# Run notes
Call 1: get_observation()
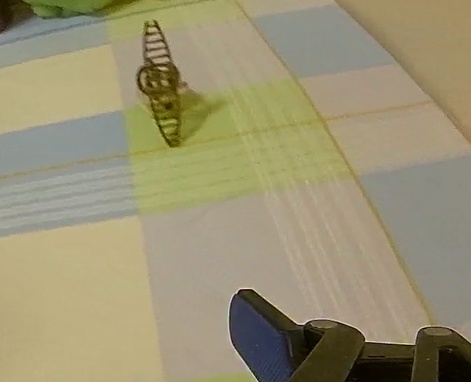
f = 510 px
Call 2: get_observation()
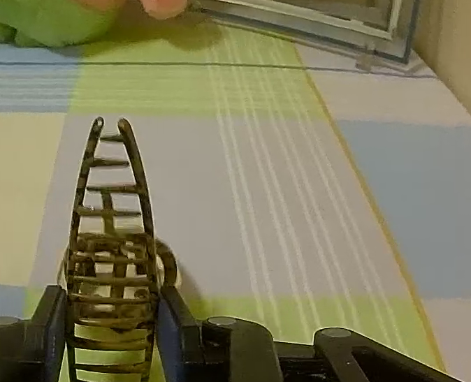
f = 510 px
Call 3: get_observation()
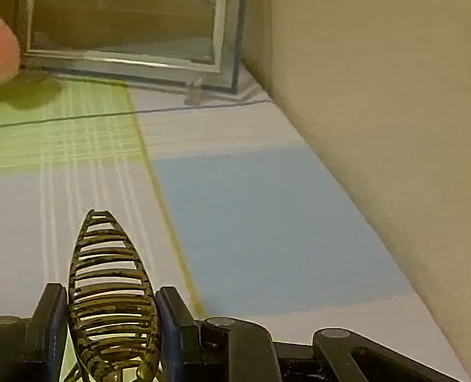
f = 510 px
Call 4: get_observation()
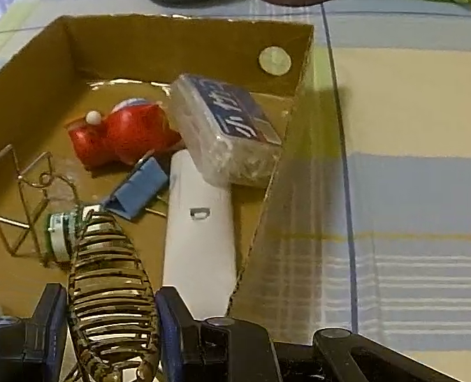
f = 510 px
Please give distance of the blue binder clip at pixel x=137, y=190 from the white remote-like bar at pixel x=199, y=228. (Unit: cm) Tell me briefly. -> Looks like 5.6 cm.
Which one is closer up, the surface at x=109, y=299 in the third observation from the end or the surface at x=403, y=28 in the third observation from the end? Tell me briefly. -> The surface at x=109, y=299 in the third observation from the end is closest.
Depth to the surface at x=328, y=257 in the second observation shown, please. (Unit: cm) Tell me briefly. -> It's roughly 24.3 cm from the lens.
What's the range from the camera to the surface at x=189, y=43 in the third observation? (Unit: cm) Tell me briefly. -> I'd estimate 42.1 cm.
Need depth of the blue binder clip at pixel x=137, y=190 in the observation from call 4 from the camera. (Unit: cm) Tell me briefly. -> 32.2 cm, roughly.
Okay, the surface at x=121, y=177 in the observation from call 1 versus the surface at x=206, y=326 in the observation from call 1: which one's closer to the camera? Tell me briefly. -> The surface at x=206, y=326 in the observation from call 1.
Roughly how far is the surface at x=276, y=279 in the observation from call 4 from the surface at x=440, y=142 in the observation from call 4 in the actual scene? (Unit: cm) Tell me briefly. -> 16.2 cm
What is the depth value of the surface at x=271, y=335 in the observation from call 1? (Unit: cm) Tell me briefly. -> That's 10.7 cm.
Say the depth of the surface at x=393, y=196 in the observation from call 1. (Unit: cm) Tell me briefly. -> About 39.6 cm from the camera.
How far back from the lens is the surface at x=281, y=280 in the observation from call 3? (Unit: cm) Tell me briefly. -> It's about 27.5 cm away.
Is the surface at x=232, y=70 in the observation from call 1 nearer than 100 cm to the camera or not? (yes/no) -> Yes.
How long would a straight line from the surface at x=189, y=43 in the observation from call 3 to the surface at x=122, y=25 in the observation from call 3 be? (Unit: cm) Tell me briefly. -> approx 6.3 cm
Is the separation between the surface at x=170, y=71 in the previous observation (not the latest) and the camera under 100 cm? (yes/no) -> Yes.
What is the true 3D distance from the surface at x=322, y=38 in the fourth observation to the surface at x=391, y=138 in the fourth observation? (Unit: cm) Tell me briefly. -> Roughly 15.1 cm in a straight line.
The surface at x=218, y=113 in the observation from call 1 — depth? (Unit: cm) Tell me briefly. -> 48.5 cm.
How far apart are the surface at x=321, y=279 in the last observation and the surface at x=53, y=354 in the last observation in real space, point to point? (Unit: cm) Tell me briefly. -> The distance is about 21.0 cm.
